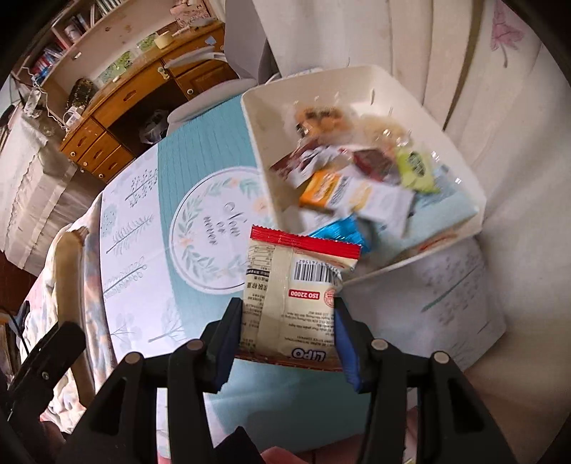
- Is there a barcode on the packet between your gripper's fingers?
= Yes, the packet has a barcode printed on it.
- what is distance of pixel (379, 261) to the camera
Use centimeters. Just the number.
= 21.1
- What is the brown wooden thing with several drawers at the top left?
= A wooden desk or dresser
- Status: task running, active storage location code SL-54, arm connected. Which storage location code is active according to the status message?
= SL-54
- From where this photo was taken, how far away is pixel (123, 321) in centimeters? Just the number.
= 30.6
- Estimate depth: the white bin @ (356, 77). Use centimeters. Just the number.
= 27.8
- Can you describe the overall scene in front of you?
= You are looking down at a table covered with a blue and white patterned cloth, with your black gripper around a packet with red edges. A white bin holding assorted packaged items sits on the table. Wooden drawers are in the background at the top left, and pale curtain-like fabric hangs on the right.
